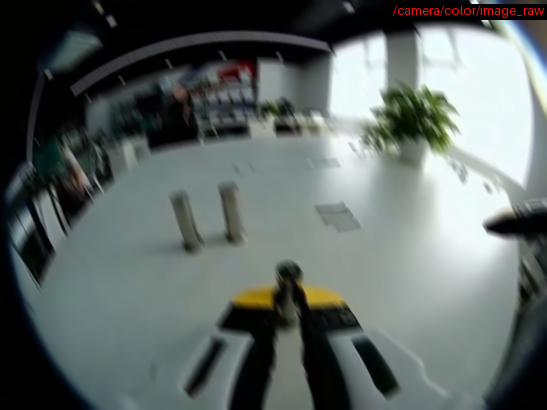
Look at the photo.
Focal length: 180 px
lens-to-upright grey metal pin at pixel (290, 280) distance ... 93mm
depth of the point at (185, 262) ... 169mm
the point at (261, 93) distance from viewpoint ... 4362mm
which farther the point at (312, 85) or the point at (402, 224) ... the point at (312, 85)
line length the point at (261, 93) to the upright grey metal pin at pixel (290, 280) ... 5439mm
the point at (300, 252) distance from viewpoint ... 193mm
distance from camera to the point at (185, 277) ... 153mm
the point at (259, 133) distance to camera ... 2634mm
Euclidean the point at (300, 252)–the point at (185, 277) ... 125mm
